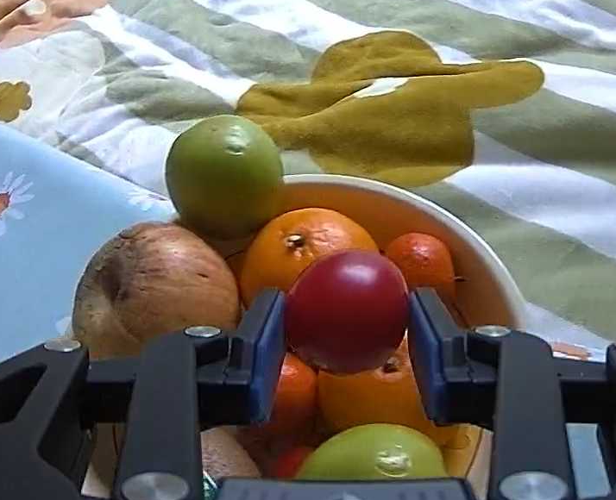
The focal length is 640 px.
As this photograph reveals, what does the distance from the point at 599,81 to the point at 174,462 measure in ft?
2.02

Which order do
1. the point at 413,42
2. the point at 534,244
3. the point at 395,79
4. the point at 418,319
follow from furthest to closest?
the point at 413,42 > the point at 395,79 > the point at 534,244 > the point at 418,319

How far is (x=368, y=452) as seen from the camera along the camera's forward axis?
19.0 cm

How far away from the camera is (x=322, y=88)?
0.66 m

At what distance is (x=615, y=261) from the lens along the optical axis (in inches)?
19.07

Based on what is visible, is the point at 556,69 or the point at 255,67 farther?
the point at 255,67

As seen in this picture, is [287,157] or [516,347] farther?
[287,157]

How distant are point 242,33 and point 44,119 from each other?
269 millimetres

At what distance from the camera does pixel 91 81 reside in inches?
29.68

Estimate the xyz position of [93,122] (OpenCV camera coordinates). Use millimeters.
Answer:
(-246, -140, 698)

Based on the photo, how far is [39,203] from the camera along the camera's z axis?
38.2cm

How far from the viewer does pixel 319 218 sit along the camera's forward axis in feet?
0.88

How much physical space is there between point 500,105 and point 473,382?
1.690ft

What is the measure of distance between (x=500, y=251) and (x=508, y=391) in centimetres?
44.7

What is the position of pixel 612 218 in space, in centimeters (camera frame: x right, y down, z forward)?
(25.7, -2.1, 50.5)

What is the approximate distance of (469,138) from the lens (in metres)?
0.57

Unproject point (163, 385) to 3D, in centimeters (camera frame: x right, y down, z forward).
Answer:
(-2.0, 1.9, 8.6)

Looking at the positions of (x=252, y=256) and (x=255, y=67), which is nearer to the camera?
(x=252, y=256)

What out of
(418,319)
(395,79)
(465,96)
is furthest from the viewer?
(395,79)

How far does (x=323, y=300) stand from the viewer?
0.452 ft

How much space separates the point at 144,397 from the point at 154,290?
0.517ft

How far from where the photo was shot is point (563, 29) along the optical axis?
2.127ft

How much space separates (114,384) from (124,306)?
0.485ft
